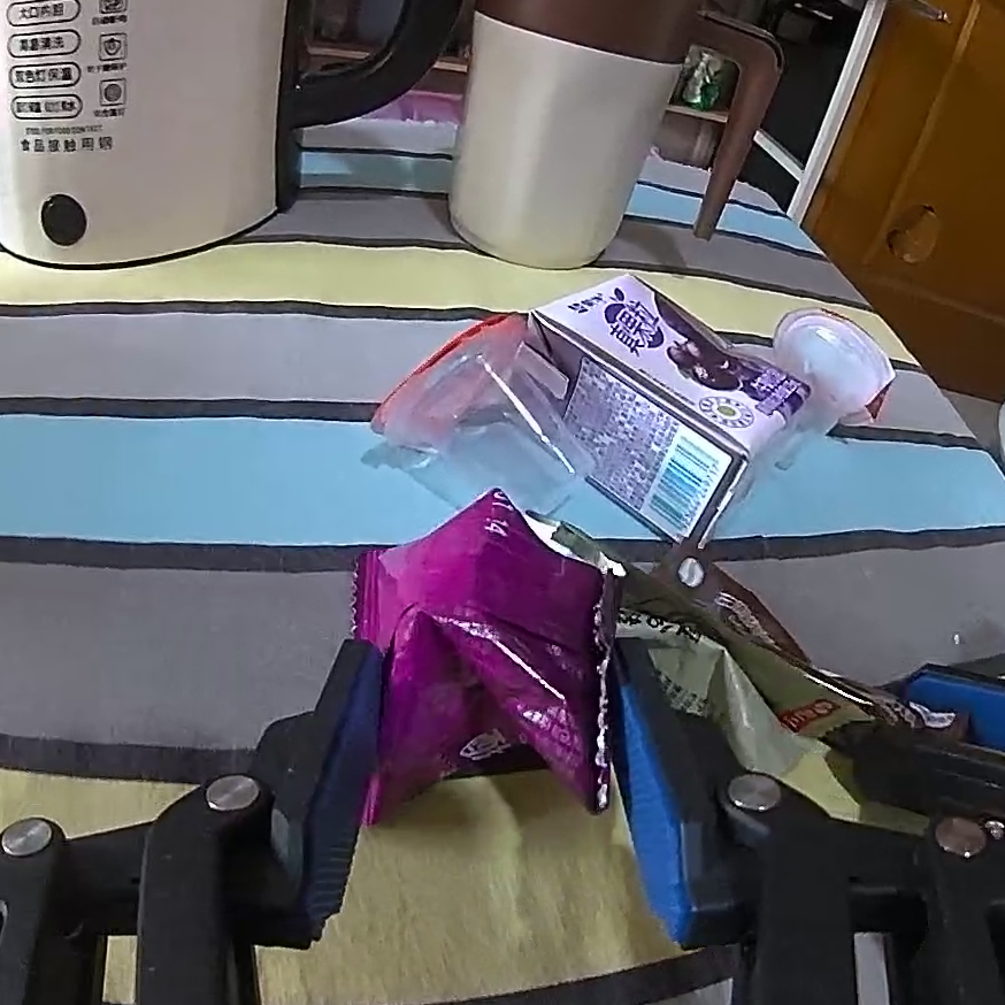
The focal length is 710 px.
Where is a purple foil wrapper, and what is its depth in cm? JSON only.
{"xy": [495, 631], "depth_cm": 10.5}
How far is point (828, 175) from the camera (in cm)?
103.1
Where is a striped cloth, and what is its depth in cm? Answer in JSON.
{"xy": [54, 553], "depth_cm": 14.3}
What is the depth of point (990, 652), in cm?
17.7
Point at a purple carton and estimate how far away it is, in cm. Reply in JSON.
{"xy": [674, 413], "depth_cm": 16.6}
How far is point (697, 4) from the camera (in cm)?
21.0
